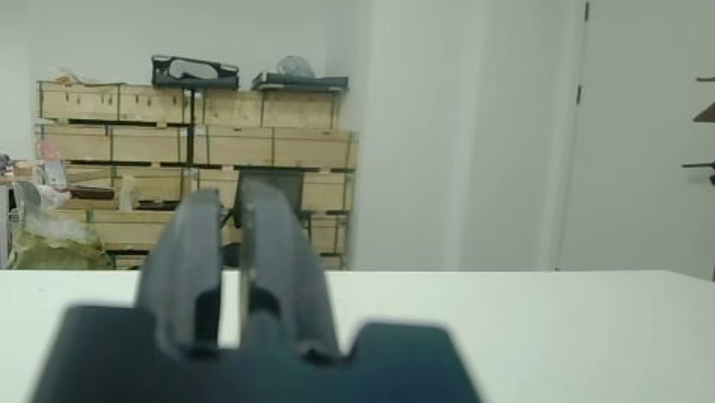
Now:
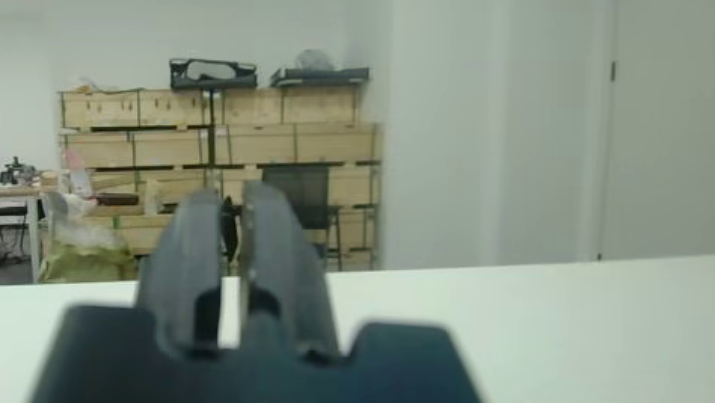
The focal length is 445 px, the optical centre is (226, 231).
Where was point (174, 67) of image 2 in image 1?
[156, 63]
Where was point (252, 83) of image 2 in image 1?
[234, 85]
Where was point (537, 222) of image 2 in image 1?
[500, 236]
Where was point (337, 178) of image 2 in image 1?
[311, 184]
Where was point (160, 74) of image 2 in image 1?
[140, 71]
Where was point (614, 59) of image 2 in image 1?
[581, 83]
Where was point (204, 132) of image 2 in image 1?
[183, 130]
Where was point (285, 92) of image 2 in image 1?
[266, 96]
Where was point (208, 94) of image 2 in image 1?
[190, 93]
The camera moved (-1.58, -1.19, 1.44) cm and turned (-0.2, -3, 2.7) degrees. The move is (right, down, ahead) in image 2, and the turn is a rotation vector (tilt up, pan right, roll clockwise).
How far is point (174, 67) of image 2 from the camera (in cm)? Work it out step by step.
In image 1: (156, 63)
Lens distortion: small
Corrected for the turn = (156, 63) rotated by (0.2, 3, -2.7) degrees = (172, 65)
Disparity in x = 172 - 174 = -2 px, too small to triangulate
Depth by eye: about 277.1 cm
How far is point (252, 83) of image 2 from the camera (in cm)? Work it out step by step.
In image 1: (234, 85)
Lens distortion: small
Corrected for the turn = (234, 85) rotated by (0.2, 3, -2.7) degrees = (250, 82)
Disparity in x = 250 - 252 = -2 px, too small to triangulate
Depth by eye: about 275.6 cm
